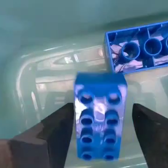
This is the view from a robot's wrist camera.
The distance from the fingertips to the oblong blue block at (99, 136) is 2.1 cm.
